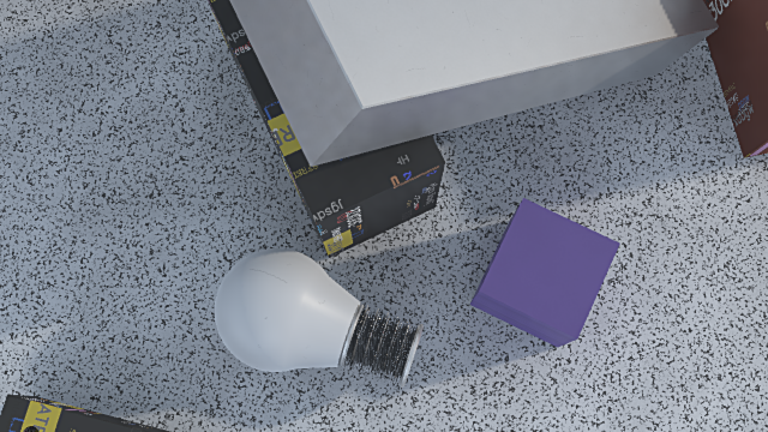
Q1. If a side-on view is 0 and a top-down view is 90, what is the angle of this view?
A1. Around 77 degrees

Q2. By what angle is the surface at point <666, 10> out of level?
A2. Around 32 degrees

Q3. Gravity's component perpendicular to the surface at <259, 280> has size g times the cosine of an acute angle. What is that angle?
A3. Around 23 degrees

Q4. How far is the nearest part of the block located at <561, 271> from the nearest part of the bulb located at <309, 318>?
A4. Around 2.3 cm

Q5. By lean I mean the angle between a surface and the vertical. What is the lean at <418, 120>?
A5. Around 0 degrees

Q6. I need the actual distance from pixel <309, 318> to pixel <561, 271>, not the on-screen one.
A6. Around 9.4 cm

